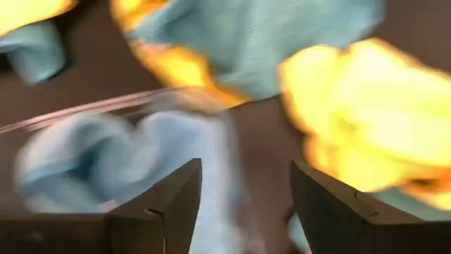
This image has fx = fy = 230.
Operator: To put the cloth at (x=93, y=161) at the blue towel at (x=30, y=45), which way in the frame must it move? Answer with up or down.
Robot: up
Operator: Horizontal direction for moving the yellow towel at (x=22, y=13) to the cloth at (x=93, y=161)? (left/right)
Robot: right
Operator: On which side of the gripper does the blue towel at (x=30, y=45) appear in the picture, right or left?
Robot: left
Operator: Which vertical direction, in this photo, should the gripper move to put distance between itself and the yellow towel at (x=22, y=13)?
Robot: down
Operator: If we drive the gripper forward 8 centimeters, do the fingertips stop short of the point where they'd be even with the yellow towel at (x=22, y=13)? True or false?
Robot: True
